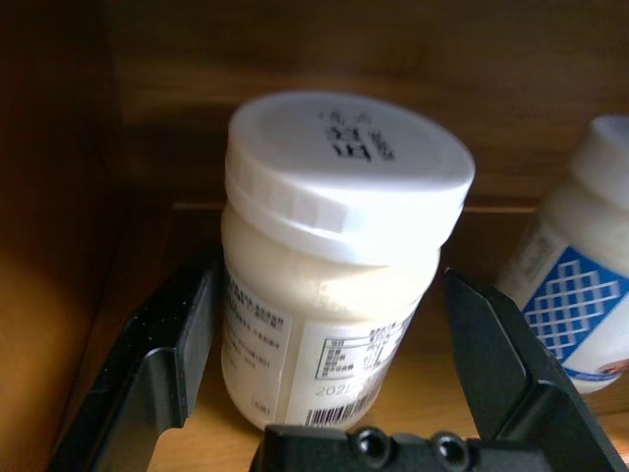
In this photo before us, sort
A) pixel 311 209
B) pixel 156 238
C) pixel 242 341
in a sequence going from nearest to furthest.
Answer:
pixel 311 209
pixel 242 341
pixel 156 238

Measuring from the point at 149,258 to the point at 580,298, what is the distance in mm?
165

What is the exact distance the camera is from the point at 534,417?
72 millimetres

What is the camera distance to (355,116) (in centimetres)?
9.3

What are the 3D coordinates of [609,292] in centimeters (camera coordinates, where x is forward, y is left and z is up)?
(11.5, -8.9, -1.6)

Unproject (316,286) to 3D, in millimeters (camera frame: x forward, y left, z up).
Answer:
(77, -1, -10)

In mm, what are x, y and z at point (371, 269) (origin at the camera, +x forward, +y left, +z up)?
(77, -12, -6)

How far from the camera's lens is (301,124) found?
86 millimetres

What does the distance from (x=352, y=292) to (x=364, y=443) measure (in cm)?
2.8

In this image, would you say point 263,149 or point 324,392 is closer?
point 263,149

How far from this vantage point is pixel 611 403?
14.3cm

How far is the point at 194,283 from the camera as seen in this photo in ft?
0.267

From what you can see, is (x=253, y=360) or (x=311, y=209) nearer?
(x=311, y=209)

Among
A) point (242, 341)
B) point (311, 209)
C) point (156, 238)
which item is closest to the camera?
point (311, 209)

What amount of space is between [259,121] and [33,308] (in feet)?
0.257

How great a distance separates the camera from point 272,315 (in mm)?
85

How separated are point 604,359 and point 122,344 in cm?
14.5

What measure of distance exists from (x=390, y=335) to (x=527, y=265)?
0.243 feet

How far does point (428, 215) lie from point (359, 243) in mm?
14

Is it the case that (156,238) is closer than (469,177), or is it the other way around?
(469,177)

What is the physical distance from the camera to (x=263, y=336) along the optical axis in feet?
0.303

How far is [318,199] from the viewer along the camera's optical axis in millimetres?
67

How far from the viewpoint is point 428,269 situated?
8.7 cm
